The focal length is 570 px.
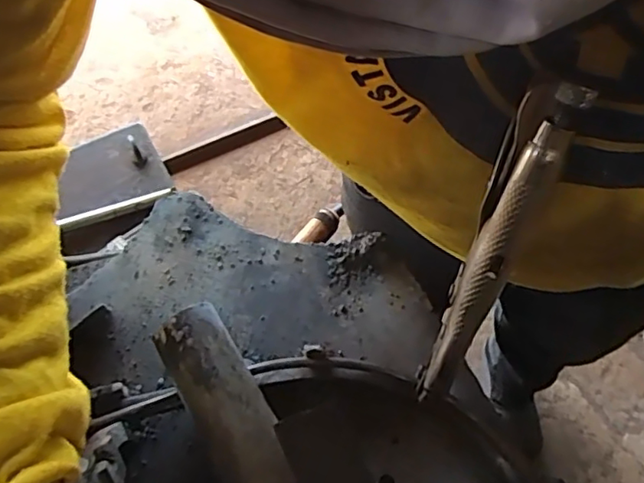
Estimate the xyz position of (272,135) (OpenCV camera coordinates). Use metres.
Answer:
(-0.126, -0.274, 1.410)

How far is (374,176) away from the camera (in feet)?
1.06

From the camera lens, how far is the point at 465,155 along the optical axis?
0.895 feet

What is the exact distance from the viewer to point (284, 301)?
1.122 ft

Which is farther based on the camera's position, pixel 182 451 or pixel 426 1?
pixel 182 451

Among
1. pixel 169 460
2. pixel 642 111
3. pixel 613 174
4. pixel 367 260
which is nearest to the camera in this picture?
pixel 642 111

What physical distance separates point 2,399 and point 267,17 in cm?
16.8

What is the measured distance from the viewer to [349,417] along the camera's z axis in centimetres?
31.0

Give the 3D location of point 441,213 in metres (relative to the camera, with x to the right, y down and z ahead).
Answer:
(0.068, -0.018, 0.324)

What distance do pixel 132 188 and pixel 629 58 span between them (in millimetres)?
635

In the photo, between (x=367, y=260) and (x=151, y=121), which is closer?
(x=367, y=260)

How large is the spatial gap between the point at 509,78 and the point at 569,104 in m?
0.05

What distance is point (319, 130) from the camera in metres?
0.30

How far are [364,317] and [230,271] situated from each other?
3.33 inches

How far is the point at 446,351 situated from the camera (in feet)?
0.86

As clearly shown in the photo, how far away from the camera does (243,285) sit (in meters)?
0.34

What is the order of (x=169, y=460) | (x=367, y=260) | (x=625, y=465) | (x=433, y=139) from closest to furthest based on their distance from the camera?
(x=433, y=139) → (x=169, y=460) → (x=367, y=260) → (x=625, y=465)

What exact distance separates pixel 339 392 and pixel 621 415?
3.561 feet

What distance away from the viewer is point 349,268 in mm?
348

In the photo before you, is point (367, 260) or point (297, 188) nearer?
point (367, 260)

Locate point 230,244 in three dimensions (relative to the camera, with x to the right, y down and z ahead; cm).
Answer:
(-5.7, 0.0, 35.4)

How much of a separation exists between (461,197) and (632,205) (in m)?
0.08

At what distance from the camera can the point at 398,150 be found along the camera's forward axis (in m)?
0.29
